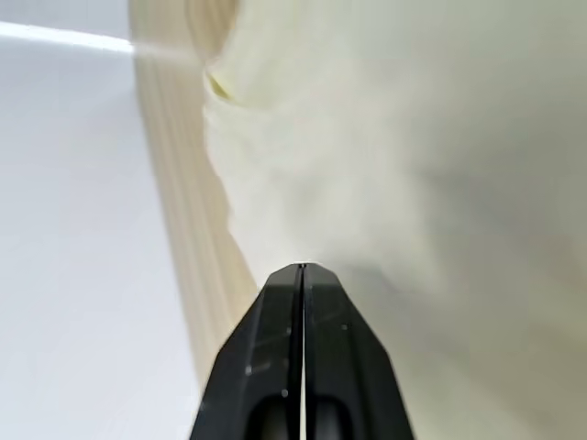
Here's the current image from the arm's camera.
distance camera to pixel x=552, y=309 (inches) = 2.7
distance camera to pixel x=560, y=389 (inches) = 2.7
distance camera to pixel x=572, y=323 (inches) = 2.6
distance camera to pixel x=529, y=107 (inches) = 2.6
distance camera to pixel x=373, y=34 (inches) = 3.9
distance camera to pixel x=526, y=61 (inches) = 2.5
